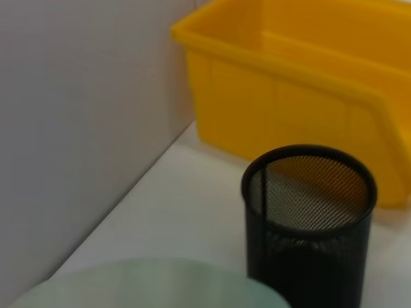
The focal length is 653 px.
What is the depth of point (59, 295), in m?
0.40
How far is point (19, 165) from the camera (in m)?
0.42
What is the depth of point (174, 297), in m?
0.41
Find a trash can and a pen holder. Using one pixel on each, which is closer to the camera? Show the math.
Trash can: at (316, 85), depth: about 47.3 cm
Pen holder: at (309, 236), depth: about 37.0 cm
Compare the depths: 37.0 < 47.3
Closer to the camera: pen holder
